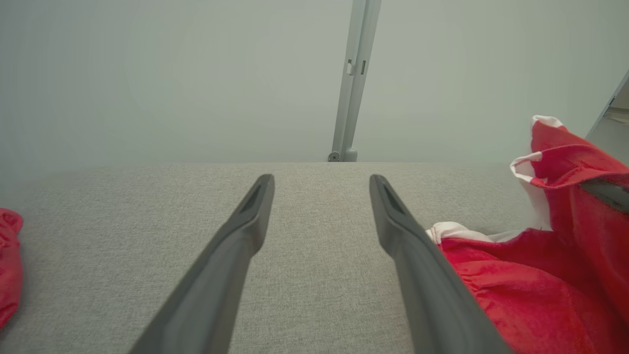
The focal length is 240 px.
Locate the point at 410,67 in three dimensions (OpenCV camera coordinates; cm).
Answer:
(26.0, -27.7, 64.7)

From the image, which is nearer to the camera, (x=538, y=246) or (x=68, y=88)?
(x=538, y=246)

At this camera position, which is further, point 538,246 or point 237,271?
point 538,246

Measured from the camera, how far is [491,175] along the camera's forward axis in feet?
1.420

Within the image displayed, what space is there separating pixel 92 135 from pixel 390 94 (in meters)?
0.787

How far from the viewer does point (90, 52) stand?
19.48 inches

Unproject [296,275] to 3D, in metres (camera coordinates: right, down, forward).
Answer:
(-0.017, 0.095, 0.215)

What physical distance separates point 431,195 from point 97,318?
14.99 inches

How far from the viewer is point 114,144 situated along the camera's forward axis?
0.605 meters

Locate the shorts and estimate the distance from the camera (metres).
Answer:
(531,285), 0.183 metres

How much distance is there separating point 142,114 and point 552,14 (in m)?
1.123

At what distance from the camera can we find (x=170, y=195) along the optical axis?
29.5 cm

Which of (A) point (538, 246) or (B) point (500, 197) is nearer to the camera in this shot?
(A) point (538, 246)

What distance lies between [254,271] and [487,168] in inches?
18.55

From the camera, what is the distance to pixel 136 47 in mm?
508

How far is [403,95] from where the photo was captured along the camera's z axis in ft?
2.244

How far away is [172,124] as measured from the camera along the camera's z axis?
60.6 centimetres

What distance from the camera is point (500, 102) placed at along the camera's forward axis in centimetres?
74.6
